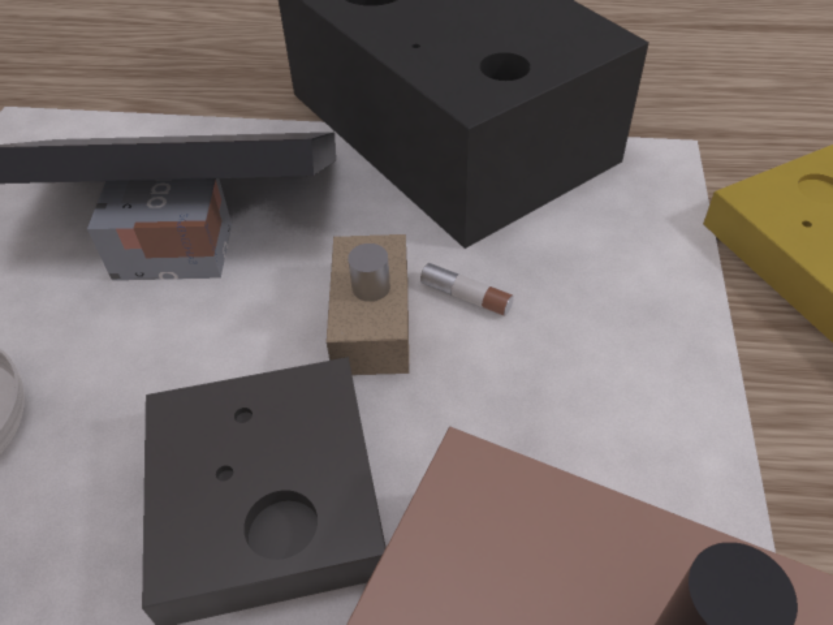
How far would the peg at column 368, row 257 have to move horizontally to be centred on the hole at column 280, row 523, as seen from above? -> 11.1 cm
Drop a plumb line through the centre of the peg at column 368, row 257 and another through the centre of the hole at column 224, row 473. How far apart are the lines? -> 10.1 cm
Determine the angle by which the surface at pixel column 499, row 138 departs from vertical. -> 0 deg
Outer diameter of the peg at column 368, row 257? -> 1.7 cm
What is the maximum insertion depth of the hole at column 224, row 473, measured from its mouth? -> 0.4 cm
